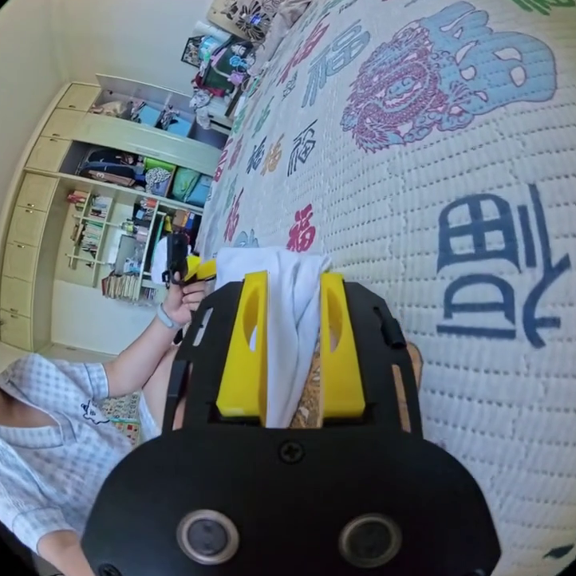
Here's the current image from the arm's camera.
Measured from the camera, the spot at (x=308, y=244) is 19.2 centimeters away.
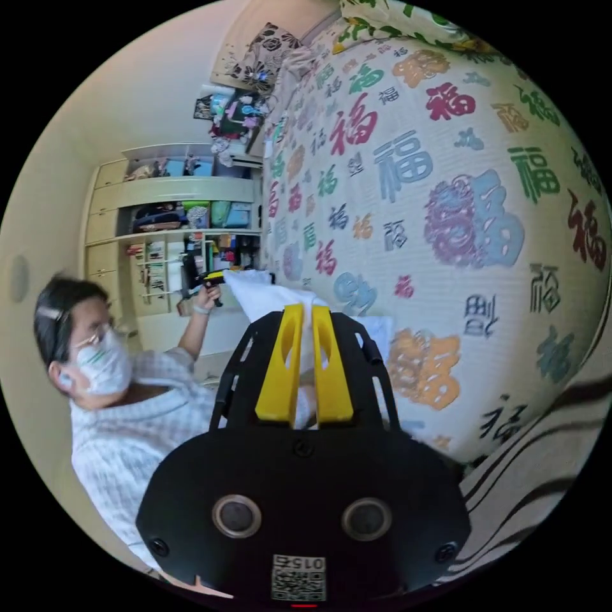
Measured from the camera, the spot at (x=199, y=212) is 204.0 centimeters away.
